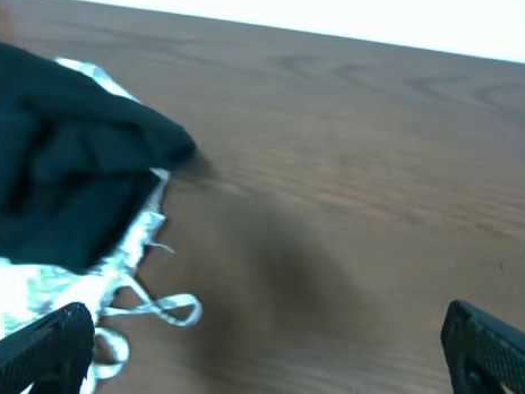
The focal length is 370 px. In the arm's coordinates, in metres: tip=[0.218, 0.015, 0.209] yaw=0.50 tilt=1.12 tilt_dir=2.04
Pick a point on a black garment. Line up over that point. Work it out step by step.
Black garment: at (22, 169)
Going straight down, the gripper lands: below the image
Error right in the image ≈ -0.148 m
Error up in the image ≈ 0.122 m
Image right, in the arm's axes = (cos(yaw), sin(yaw)) = (cos(0.50), sin(0.50)) = (0.878, 0.479)
Image up, in the arm's axes = (-sin(yaw), cos(yaw)) = (-0.479, 0.878)
Move = error right × image right + error up × image up = -0.148 × (0.878, 0.479) + 0.122 × (-0.479, 0.878) = (-0.188, 0.036) m
Goal = tip + move = (0.218, 0.015) + (-0.188, 0.036) = (0.030, 0.051) m
Length of the move = √((-0.188)² + 0.036²) = 0.191 m
Lined up before the move (within 0.02 m)? 0.191 ≥ 0.02, so no
